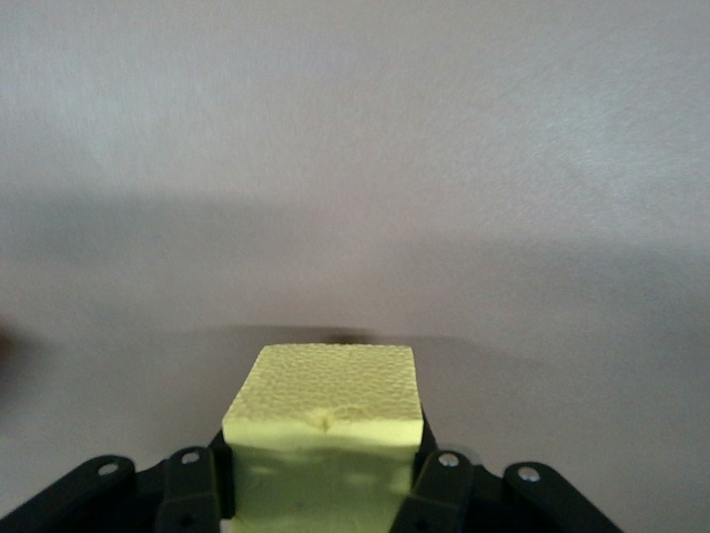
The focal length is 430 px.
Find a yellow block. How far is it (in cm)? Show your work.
Pixel: (324, 424)
Opposite edges: (225, 438), (419, 438)
Span in the image = 419 − 225 = 194 px
Physical span ≈ 5.6 cm
Depth = focal length × physical span ÷ span in the image = 430 × 5.6 ÷ 194 = 12.4 cm
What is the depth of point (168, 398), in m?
0.216
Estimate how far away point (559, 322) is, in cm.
20.1
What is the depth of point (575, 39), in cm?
17.7
